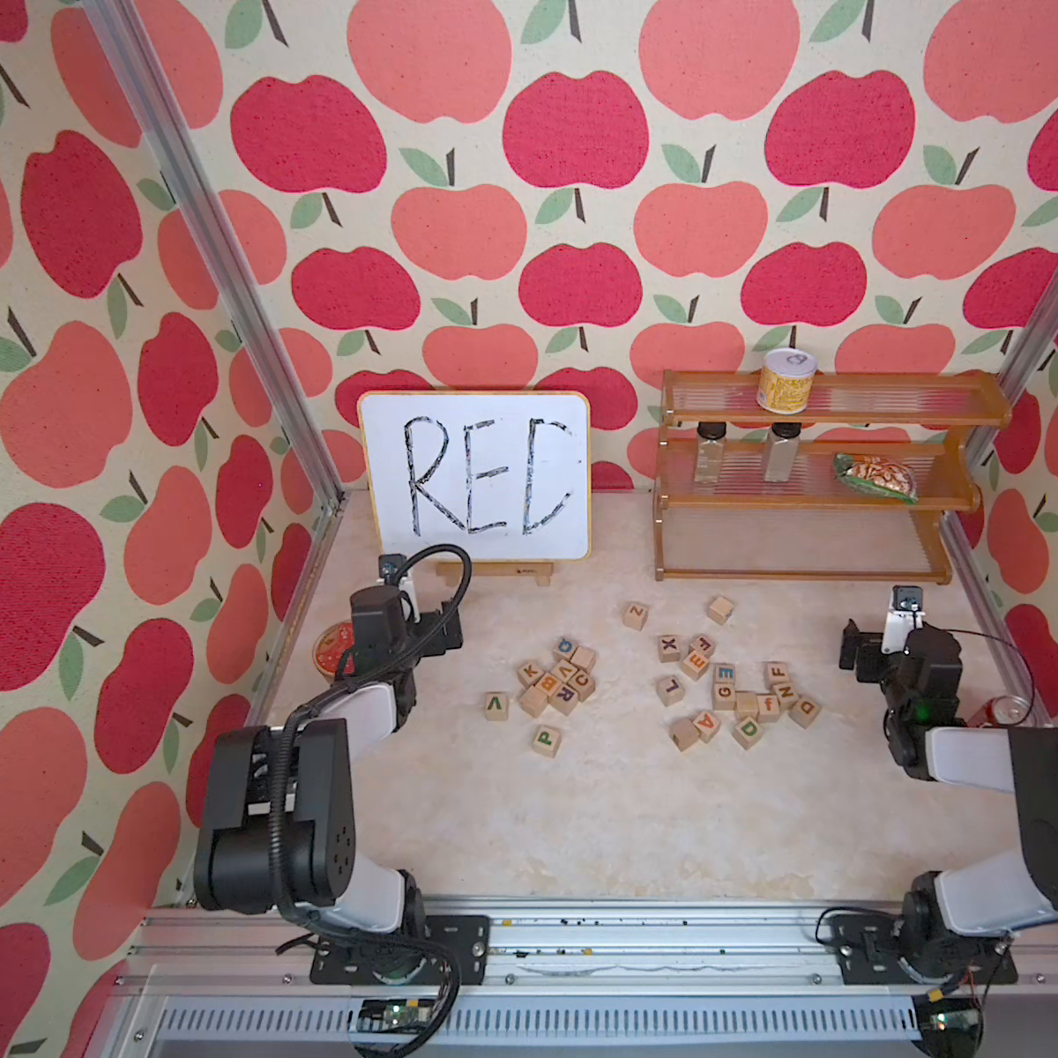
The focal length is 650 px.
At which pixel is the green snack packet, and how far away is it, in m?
(884, 477), 0.965 m
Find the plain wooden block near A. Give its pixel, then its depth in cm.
(683, 733), 90.9 cm
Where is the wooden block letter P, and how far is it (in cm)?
(545, 741), 88.9 cm
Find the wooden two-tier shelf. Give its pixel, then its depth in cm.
(875, 440), 117.1 cm
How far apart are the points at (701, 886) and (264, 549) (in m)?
0.82
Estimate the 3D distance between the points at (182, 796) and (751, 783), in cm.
75.3
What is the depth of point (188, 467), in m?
0.85
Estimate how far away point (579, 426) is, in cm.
96.4
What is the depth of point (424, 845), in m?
0.83
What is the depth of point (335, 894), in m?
0.46
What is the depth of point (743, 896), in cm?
79.6
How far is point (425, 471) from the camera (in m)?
0.99
